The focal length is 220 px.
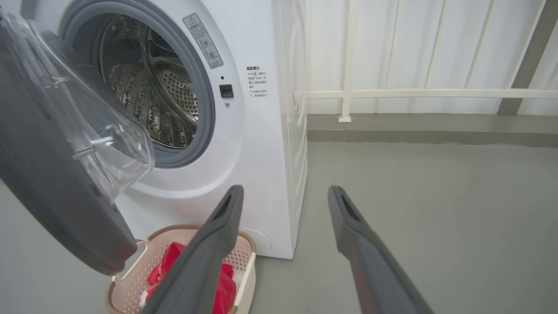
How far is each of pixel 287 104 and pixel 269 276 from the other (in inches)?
16.44

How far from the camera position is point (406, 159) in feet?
3.056

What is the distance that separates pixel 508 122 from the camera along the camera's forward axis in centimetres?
101.1

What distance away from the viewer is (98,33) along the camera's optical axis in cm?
40.4

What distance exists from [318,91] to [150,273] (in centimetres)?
104.2

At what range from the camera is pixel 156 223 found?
1.914ft

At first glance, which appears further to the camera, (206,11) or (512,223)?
(512,223)

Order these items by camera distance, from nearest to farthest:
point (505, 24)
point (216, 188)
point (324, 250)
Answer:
1. point (216, 188)
2. point (324, 250)
3. point (505, 24)

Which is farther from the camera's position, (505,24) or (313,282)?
(505,24)

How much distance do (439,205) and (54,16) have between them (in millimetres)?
1053

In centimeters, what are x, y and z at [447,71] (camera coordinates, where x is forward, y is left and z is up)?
(100.7, -82.8, 41.4)

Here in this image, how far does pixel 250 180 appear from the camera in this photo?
1.421ft

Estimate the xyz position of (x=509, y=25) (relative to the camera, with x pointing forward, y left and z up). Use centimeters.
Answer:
(86.8, -102.5, 57.8)

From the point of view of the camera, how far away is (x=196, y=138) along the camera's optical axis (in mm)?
425

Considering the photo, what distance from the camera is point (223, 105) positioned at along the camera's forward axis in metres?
0.381

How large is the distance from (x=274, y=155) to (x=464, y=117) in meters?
1.254

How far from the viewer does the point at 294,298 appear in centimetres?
48.1
